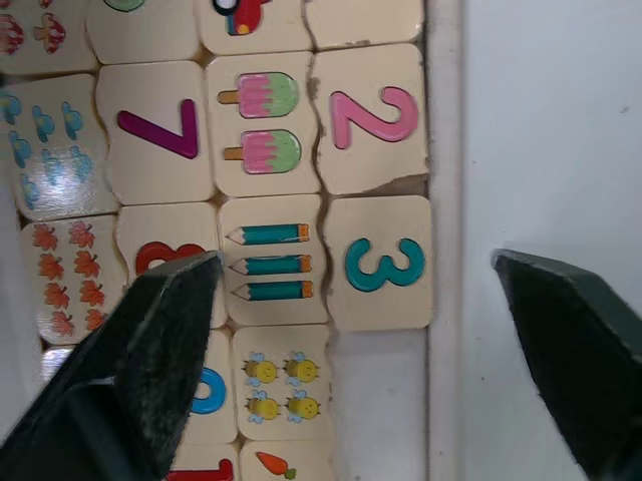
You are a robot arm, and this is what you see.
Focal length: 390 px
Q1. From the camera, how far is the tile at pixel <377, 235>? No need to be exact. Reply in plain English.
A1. The estimated depth of the tile at pixel <377, 235> from the camera is 4 in.

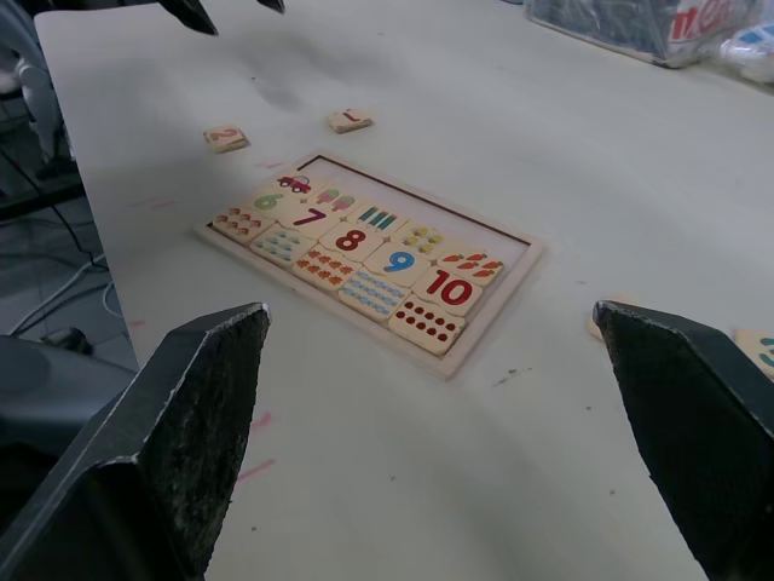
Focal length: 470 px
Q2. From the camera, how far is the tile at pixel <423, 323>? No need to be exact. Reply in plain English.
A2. The estimated depth of the tile at pixel <423, 323> from the camera is 10 in.

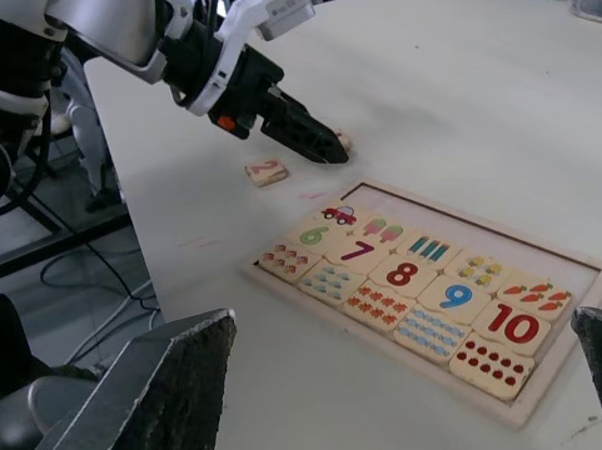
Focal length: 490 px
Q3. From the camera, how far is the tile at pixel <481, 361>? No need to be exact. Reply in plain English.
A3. The estimated depth of the tile at pixel <481, 361> from the camera is 10 in.

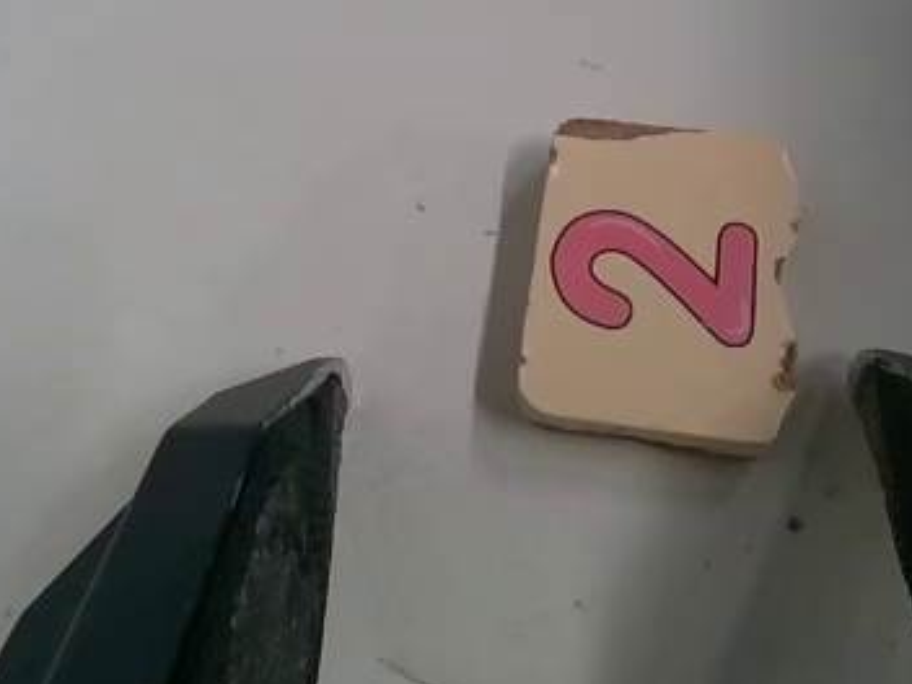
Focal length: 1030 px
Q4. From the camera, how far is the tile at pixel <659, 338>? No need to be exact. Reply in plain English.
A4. The estimated depth of the tile at pixel <659, 338> from the camera is 4 in.

